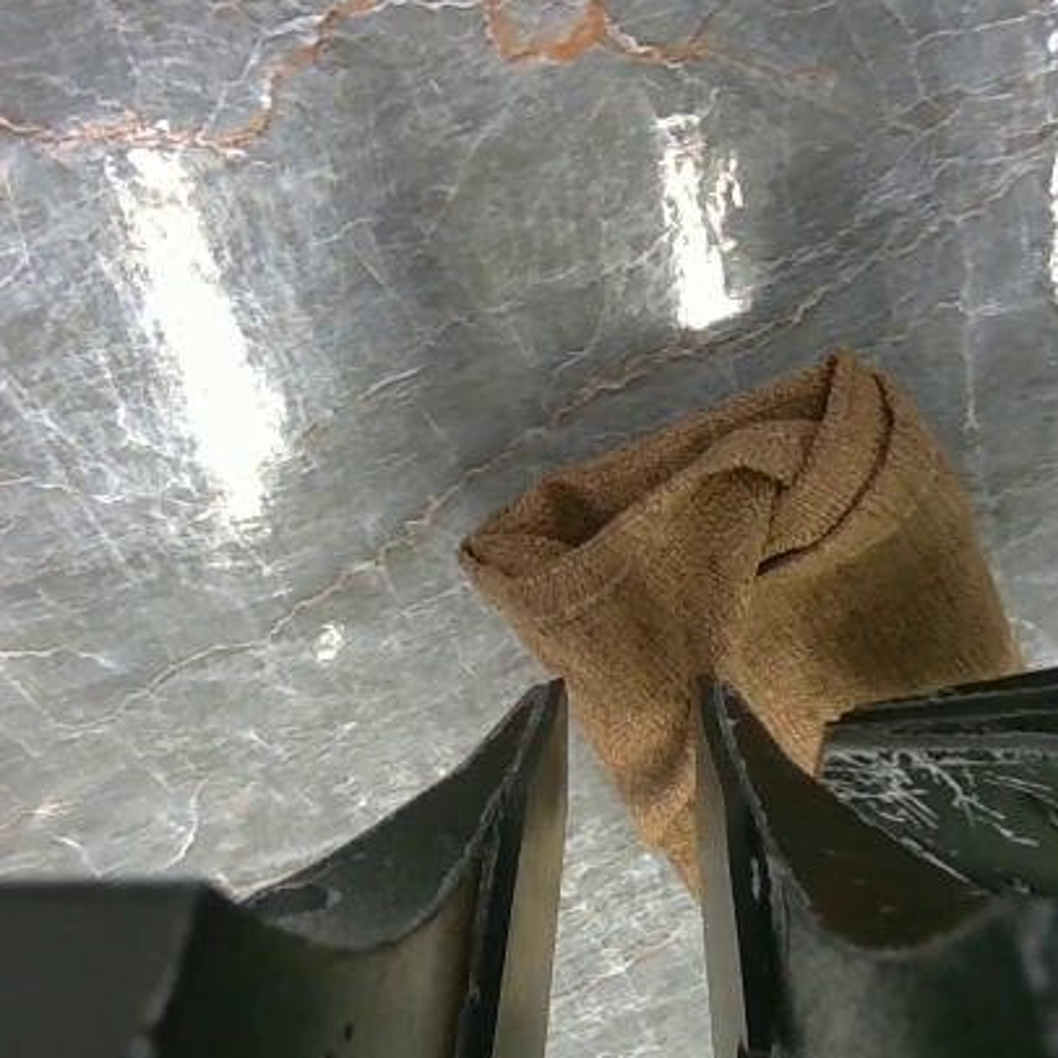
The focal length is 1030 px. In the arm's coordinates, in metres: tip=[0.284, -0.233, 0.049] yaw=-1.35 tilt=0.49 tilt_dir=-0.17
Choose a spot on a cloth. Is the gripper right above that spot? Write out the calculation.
Cloth: at (777, 548)
Where the gripper would land: (622, 689)
Offset right in the image ≈ 0.023 m
Offset up in the image ≈ 0.020 m
Image right, in the arm's axes = (cos(yaw), sin(yaw)) = (cos(-1.35), sin(-1.35)) = (0.219, -0.976)
Image up, in the arm's axes = (-sin(yaw), cos(yaw)) = (0.976, 0.219)
Move = offset right · image right + offset up · image up = 0.023 · (0.219, -0.976) + 0.020 · (0.976, 0.219) = (0.025, -0.018) m
Goal = tip + move = (0.284, -0.233) + (0.025, -0.018) = (0.309, -0.251) m
Distance to move = √(0.025² + (-0.018)²) = 0.031 m
Lined up (within 0.02 m)? 0.031 ≥ 0.02, so no
